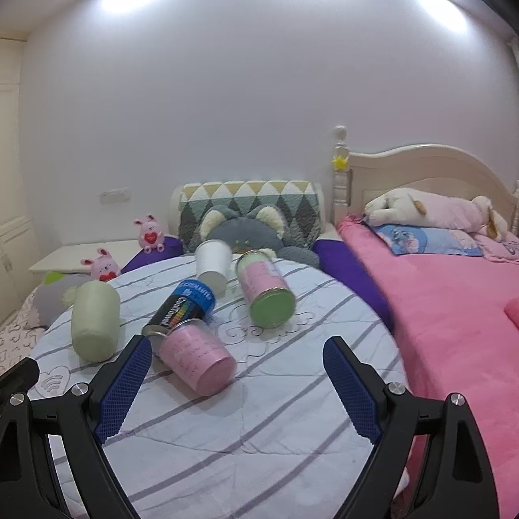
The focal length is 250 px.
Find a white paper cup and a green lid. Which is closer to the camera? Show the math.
White paper cup: at (212, 253), depth ≈ 43.5 cm
Green lid: at (274, 307), depth ≈ 32.0 cm
Depths: 32.0 < 43.5
Closer: green lid
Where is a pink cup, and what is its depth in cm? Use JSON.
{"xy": [196, 355], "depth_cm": 23.3}
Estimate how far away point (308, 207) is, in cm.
105.9
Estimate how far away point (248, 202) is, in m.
1.088
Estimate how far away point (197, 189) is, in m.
1.160
